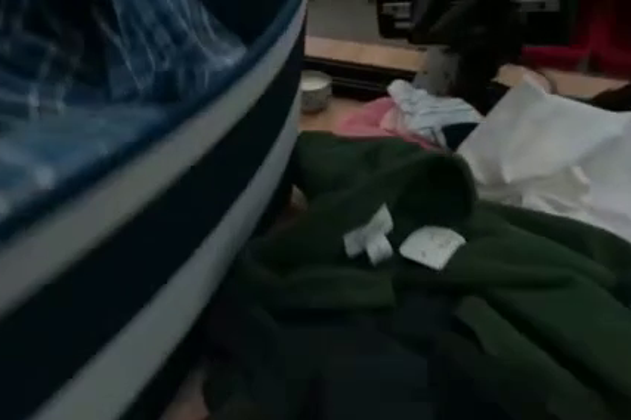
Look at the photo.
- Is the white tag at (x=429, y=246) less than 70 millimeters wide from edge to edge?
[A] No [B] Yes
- [B]
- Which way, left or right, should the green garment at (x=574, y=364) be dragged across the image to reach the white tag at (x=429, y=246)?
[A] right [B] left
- [B]
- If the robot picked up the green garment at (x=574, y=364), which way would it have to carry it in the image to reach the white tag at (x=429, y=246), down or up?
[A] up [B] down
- [A]
